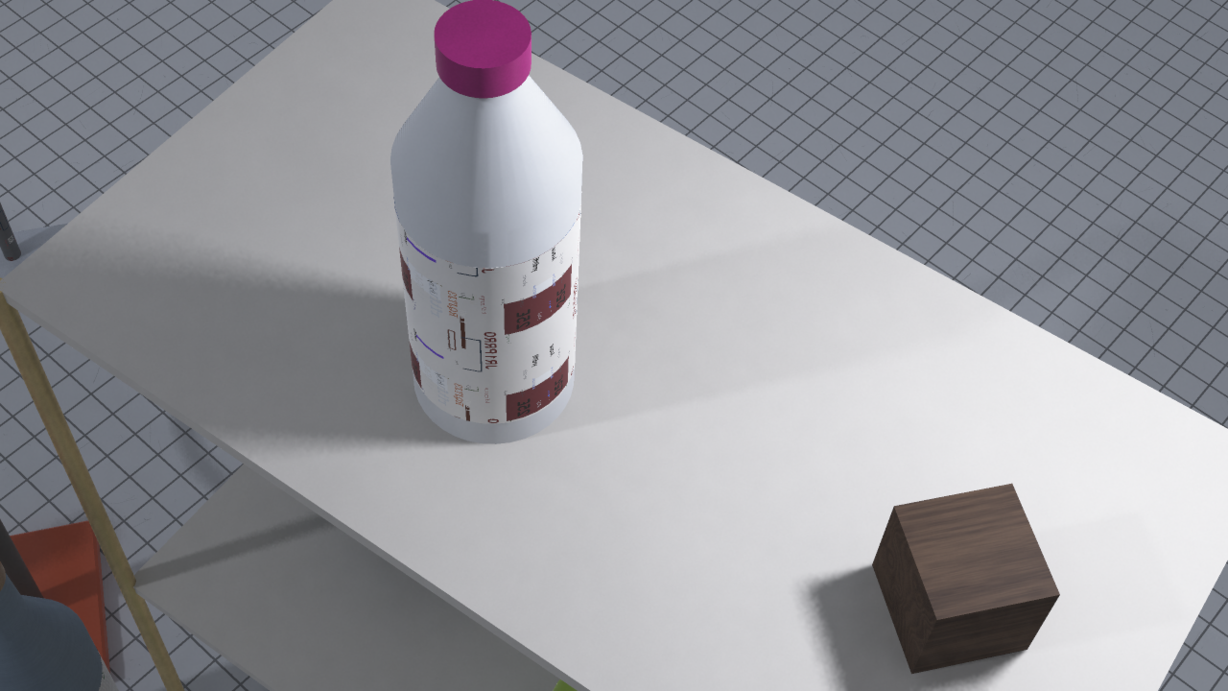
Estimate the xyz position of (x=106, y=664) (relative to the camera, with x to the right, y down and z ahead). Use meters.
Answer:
(-0.358, 0.225, 1.144)

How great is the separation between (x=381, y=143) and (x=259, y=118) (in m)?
0.057

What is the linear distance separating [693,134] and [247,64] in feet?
1.371

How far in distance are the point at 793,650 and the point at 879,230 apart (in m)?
0.868

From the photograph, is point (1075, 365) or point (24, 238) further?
point (24, 238)

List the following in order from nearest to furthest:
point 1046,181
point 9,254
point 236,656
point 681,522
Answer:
1. point 681,522
2. point 236,656
3. point 9,254
4. point 1046,181

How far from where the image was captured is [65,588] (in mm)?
1174

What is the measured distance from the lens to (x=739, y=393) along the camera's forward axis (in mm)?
655

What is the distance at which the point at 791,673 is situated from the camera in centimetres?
58.6

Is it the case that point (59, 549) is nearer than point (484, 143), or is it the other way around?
point (484, 143)

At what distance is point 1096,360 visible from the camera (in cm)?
67.2

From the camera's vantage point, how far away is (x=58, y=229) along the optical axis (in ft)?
4.465

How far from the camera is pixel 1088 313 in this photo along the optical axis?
137.5 centimetres

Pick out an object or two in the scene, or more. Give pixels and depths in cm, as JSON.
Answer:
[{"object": "cube", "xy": [963, 578], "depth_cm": 56.1}]

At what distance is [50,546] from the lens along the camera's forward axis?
1192 mm

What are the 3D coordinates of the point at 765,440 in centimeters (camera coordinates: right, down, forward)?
(6.0, 3.7, 64.3)

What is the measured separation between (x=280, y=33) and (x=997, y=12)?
0.691 meters

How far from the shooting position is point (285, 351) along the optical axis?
0.657m
